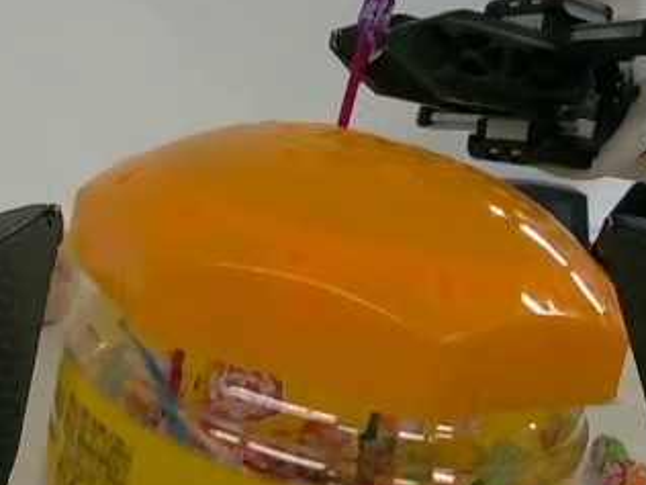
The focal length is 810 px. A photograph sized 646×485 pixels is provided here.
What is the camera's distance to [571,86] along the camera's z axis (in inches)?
10.98

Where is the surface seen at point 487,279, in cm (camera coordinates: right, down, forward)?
(3.1, 0.7, 15.8)

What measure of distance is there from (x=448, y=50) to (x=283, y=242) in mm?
134

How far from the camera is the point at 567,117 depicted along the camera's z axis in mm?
293

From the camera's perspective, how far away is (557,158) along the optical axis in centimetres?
30.6

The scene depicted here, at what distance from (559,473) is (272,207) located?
84 millimetres

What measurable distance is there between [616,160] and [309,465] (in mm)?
207

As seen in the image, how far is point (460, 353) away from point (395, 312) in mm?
14

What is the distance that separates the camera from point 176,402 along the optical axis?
0.524ft

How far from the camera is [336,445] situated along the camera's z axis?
153 mm

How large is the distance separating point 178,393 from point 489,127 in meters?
0.184

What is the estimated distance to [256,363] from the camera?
0.153 metres

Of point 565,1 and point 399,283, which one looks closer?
point 399,283

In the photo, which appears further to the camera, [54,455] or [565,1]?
[565,1]

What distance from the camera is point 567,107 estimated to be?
28.7 centimetres

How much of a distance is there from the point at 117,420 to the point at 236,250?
4.6 cm

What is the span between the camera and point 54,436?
191 mm

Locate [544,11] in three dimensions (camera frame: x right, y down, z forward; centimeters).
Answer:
(7.7, -8.1, 28.0)

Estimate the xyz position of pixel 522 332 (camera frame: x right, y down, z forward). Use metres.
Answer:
(0.037, 0.017, 0.155)

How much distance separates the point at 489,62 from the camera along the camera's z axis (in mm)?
268
